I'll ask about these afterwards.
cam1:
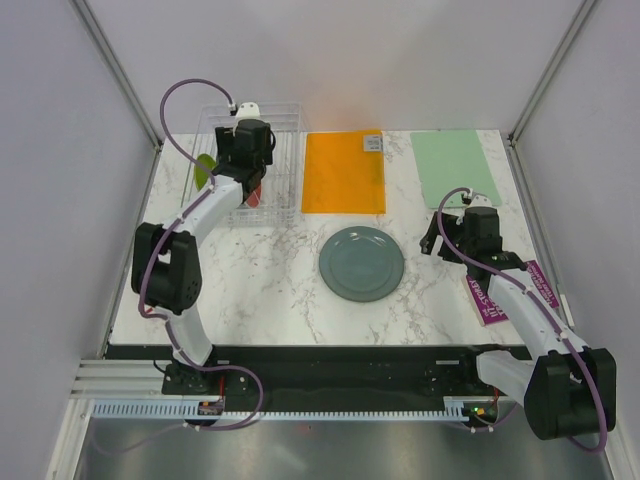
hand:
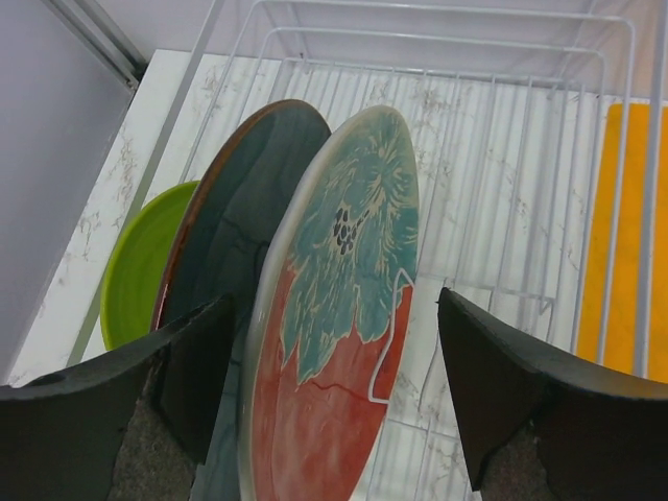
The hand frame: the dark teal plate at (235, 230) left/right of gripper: Left
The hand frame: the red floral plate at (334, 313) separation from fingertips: 4 cm
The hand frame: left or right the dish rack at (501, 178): Right
